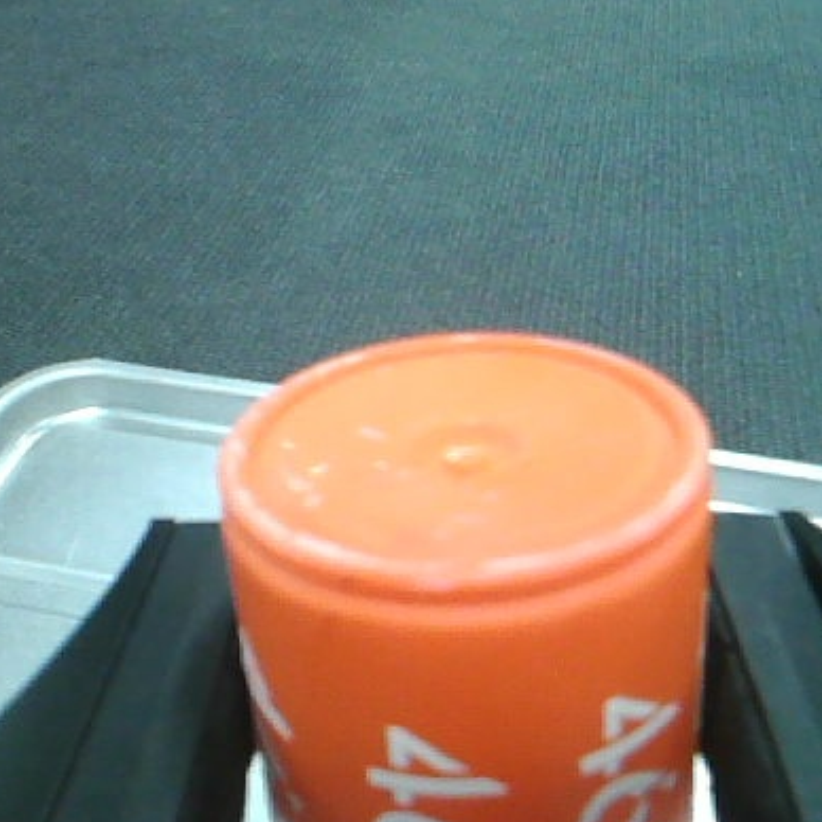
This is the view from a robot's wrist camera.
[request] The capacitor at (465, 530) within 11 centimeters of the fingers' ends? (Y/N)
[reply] Y
